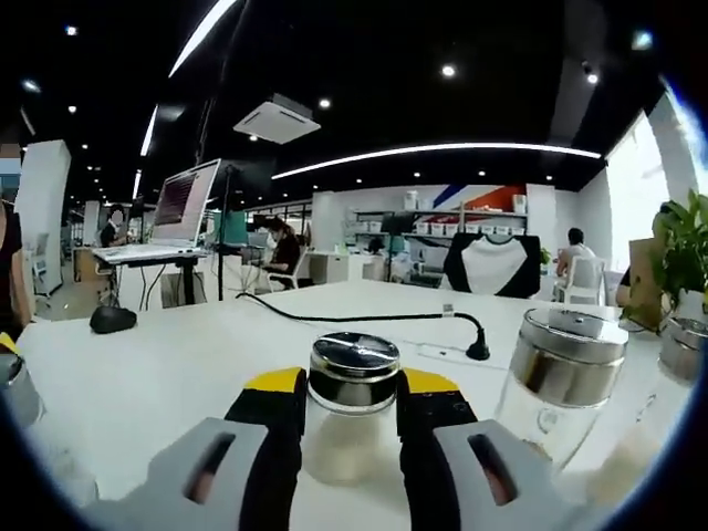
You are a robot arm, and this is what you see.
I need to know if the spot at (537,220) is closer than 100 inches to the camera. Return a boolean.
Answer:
False
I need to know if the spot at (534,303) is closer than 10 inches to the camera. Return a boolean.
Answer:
False
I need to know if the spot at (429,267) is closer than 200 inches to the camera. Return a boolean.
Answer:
True
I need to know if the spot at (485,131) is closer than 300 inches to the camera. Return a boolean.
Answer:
True
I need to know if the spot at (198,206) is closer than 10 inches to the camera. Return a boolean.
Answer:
False
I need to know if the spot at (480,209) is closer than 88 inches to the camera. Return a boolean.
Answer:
False
